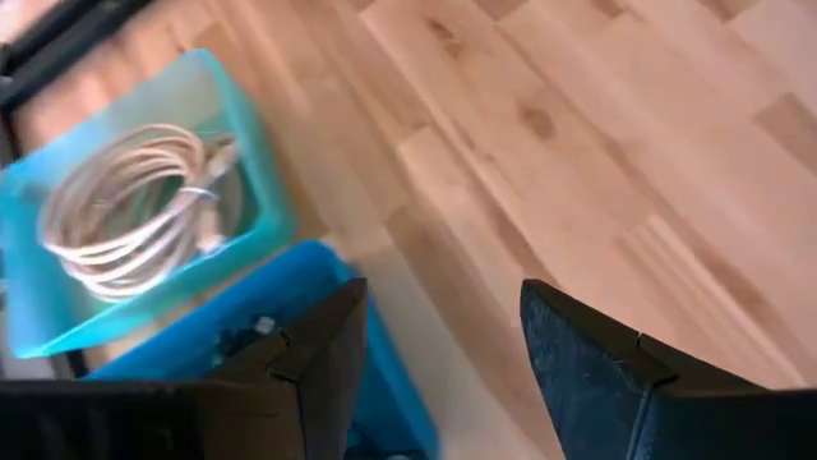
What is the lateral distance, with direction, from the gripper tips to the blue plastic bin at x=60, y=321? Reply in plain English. The arm's lateral step to align the jaws with the blue plastic bin at x=60, y=321 is 33.6 centimeters left.
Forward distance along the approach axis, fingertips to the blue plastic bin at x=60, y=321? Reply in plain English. Measured along the approach axis, the fingertips are short of the blue plastic bin at x=60, y=321 by 23.0 centimeters.
